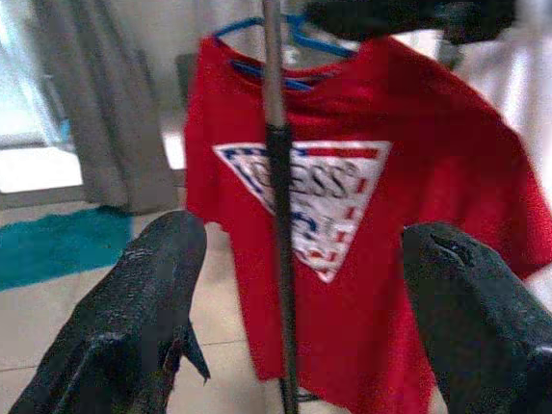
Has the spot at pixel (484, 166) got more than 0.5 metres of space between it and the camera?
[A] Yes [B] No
B
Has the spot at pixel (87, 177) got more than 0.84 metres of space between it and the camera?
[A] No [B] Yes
B
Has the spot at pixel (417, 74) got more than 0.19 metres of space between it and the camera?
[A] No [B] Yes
B
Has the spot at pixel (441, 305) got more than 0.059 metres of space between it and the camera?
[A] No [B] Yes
B
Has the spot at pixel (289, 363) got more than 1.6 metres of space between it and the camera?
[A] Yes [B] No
B
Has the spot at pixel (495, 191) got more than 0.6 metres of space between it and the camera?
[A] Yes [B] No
B
